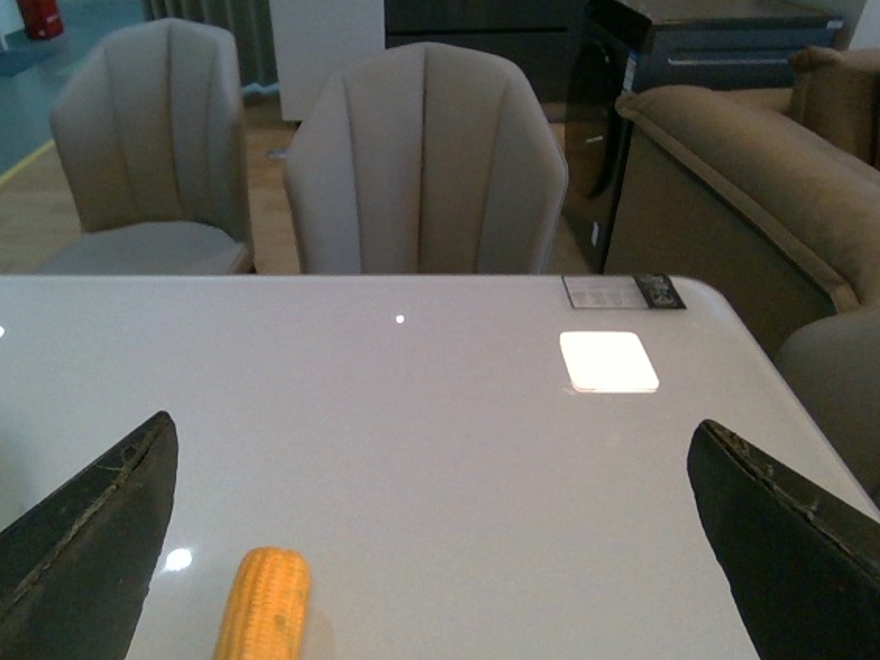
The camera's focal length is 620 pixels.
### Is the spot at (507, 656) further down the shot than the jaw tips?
Yep.

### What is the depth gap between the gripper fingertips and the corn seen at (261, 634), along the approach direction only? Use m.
0.139 metres.

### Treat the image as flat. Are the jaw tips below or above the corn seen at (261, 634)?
Above.

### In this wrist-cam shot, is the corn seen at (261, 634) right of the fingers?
Nope.

